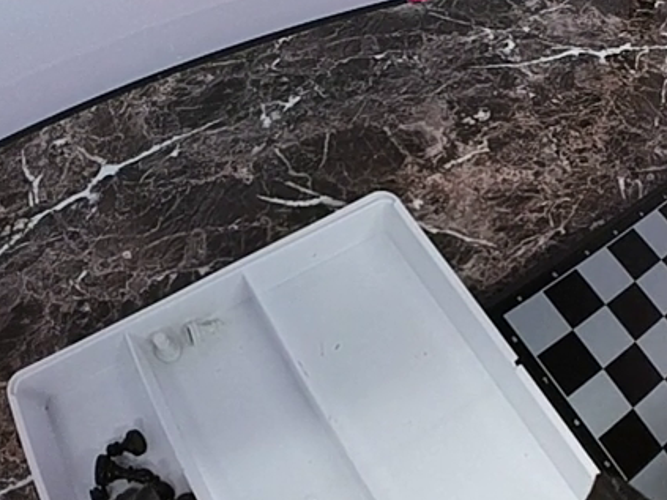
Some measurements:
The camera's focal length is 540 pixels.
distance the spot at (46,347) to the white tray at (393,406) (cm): 23.5
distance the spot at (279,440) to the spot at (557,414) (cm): 16.1
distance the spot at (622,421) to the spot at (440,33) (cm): 37.8
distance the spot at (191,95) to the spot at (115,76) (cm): 9.5
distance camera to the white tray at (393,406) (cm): 30.6
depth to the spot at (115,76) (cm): 47.4
